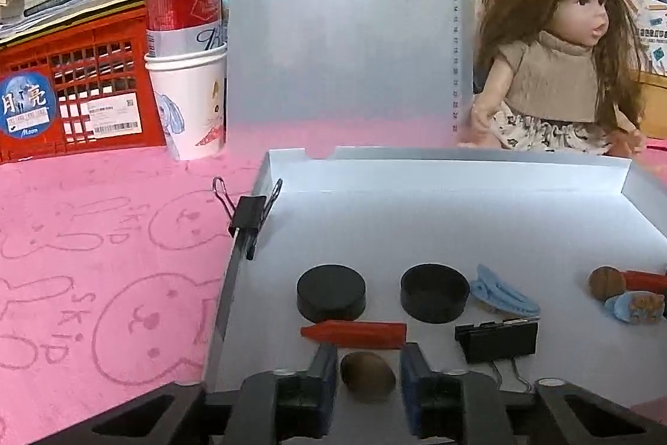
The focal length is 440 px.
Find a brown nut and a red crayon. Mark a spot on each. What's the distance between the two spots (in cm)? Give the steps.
Brown nut: at (368, 375), depth ≈ 17.1 cm
Red crayon: at (355, 335), depth ≈ 19.0 cm
Offset across the image ≈ 1.4 cm
Depth offset = 19.0 − 17.1 = 1.9 cm
Straight-line distance = √(offset across the image² + depth offset²) = √(1.4² + 1.9²) = 2.4 cm
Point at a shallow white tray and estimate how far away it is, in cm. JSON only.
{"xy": [433, 228], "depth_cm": 27.6}
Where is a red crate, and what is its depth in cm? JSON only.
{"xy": [42, 104], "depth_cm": 36.9}
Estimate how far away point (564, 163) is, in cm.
32.3
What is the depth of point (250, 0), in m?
0.346
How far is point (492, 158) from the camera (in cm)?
31.8
